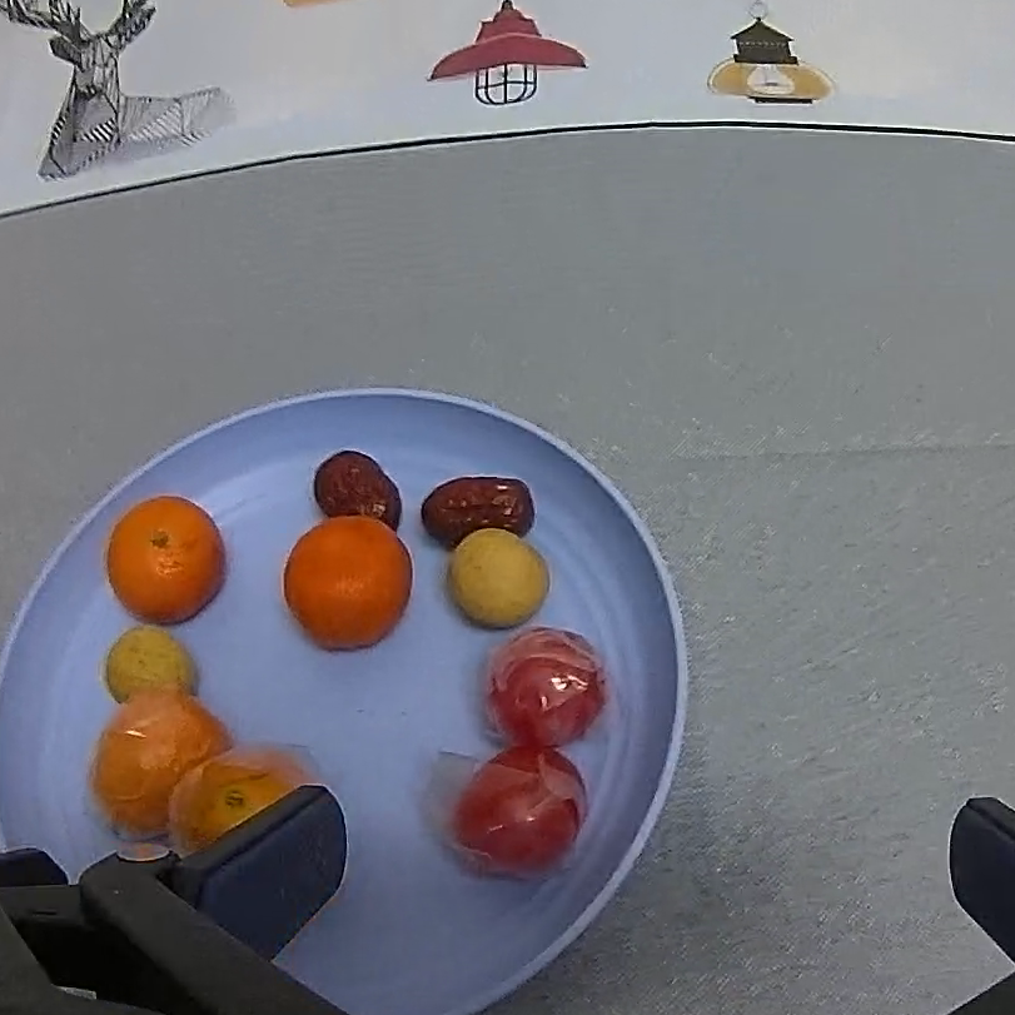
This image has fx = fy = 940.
The width of the red fruit at (548, 688) is 29 mm.
The red fruit at (548, 688) sits 225 mm from the camera.
As far as I can tell, the orange fruit at (347, 581) is 245 mm from the camera.
From the lens, the blue plate at (417, 943) is about 213 mm away.
